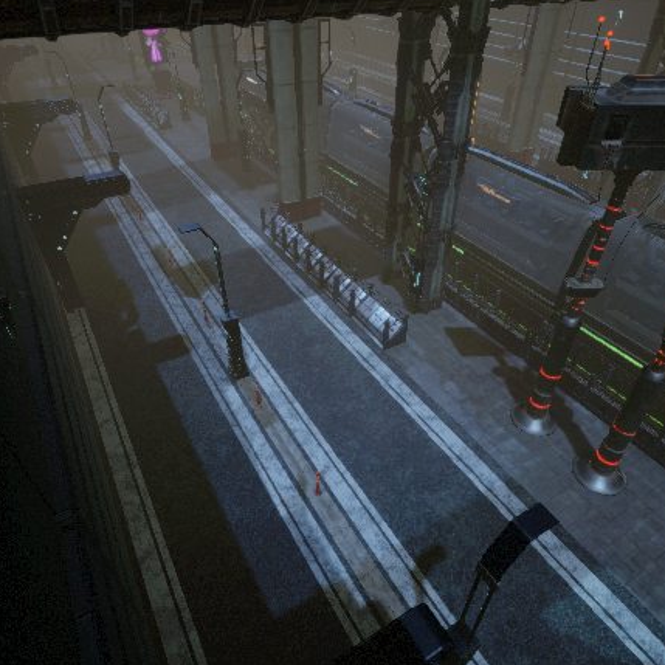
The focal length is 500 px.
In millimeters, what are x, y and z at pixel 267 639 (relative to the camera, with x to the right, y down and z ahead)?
(-1401, 6647, 10554)

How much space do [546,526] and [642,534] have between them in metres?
8.15

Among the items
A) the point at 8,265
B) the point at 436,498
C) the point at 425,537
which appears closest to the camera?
the point at 8,265

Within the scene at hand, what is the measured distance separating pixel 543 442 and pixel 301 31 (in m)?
18.8

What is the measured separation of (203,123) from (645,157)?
36.6 meters

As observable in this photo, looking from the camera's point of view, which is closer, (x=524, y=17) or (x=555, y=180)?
(x=555, y=180)

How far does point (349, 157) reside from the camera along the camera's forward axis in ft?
87.4

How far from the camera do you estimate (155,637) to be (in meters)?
10.6

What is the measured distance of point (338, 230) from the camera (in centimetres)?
2558

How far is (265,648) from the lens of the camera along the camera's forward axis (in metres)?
10.4

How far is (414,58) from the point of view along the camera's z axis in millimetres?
16551

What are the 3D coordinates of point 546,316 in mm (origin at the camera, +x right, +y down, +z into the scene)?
(7810, -546, 17966)

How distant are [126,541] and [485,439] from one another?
10305 millimetres

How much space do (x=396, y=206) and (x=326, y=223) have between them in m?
7.33

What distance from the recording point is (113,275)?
72.9ft

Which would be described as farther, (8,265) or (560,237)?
(560,237)

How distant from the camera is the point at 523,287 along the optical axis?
1845 cm

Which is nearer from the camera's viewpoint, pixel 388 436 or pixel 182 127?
pixel 388 436

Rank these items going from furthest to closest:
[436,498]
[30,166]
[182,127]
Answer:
[182,127]
[30,166]
[436,498]

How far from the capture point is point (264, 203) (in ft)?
92.2

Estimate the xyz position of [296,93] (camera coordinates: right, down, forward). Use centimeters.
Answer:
(-157, -1062, 2251)

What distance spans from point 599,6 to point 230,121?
2807 cm

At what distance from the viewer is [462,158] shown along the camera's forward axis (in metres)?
16.5
